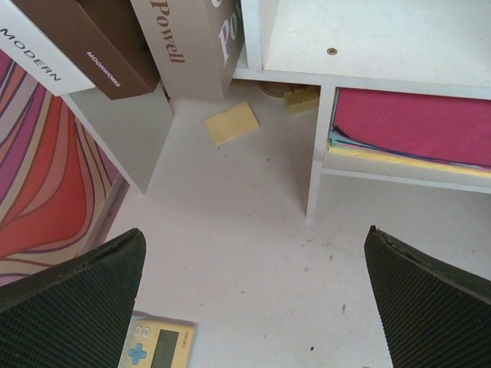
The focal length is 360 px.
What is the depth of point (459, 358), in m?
0.081
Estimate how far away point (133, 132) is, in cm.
45.4
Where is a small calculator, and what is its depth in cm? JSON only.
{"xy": [152, 366], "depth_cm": 38.6}
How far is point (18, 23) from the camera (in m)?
0.208
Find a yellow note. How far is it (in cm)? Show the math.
Location: (236, 122)
Edge pixels: (210, 133), (252, 114)
Size in pixels = √((252 − 210)² + (133 − 114)²) = 46 px
True size ≈ 7.3 cm
Distance from the camera = focal length × true size ÷ size in pixels = 360 × 7.3 ÷ 46 = 57.1 cm
